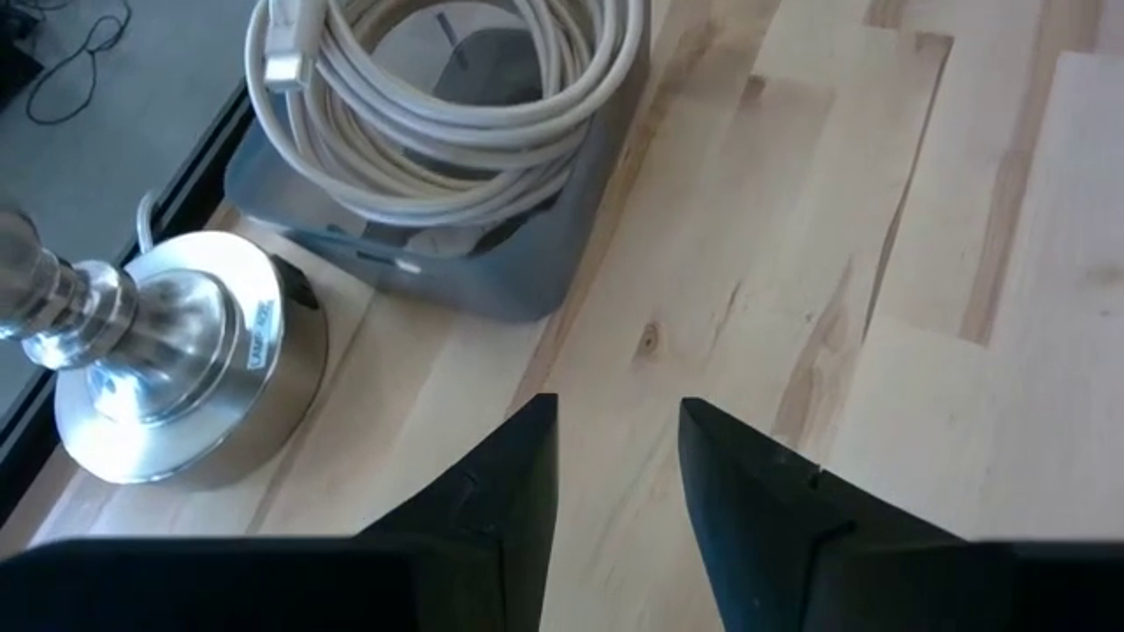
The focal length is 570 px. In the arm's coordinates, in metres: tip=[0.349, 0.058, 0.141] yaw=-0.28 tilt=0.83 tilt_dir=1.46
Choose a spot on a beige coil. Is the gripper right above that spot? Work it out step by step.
Beige coil: at (439, 79)
Spot straight below the gripper: (653, 518)
Gap right in the picture: about -0.112 m
Gap up in the picture: about 0.256 m
Picture right, in the arm's axes = (cos(yaw), sin(yaw)) = (cos(-0.28), sin(-0.28)) = (0.961, -0.276)
Picture up, in the arm's axes = (-sin(yaw), cos(yaw)) = (0.276, 0.961)
Move = gap right * picture right + gap up * picture up = -0.112 * (0.961, -0.276) + 0.256 * (0.276, 0.961) = (-0.037, 0.277) m
Target = tip + move = (0.349, 0.058) + (-0.037, 0.277) = (0.312, 0.335) m
Distance to move = sqrt((-0.037)^2 + 0.277^2) = 0.279 m
Lined up (within 0.02 m)? 0.279 >= 0.02, so no
